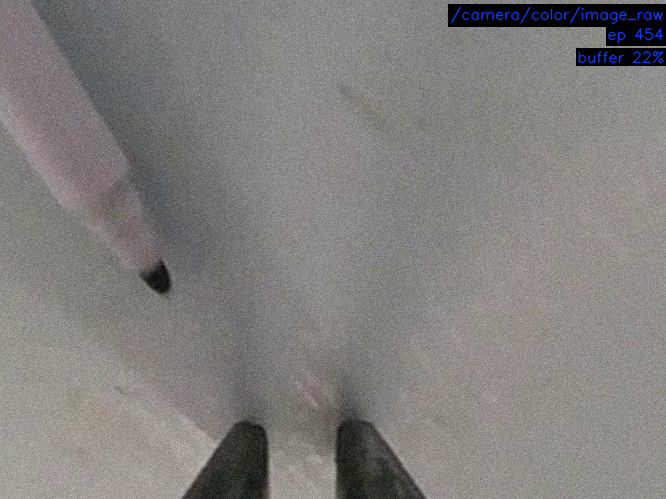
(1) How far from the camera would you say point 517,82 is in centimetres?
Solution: around 11.5 centimetres
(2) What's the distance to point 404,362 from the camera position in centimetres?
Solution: around 14.0 centimetres
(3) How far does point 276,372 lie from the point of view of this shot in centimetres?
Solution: around 14.1 centimetres
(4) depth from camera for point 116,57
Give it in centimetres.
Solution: around 11.3 centimetres
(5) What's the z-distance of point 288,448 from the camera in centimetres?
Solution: around 15.0 centimetres
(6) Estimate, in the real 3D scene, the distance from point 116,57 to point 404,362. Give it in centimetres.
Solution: around 5.5 centimetres
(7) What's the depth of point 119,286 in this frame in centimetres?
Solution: around 13.2 centimetres
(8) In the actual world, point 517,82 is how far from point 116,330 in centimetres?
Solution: around 5.9 centimetres
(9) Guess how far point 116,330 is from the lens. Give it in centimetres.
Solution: around 13.6 centimetres
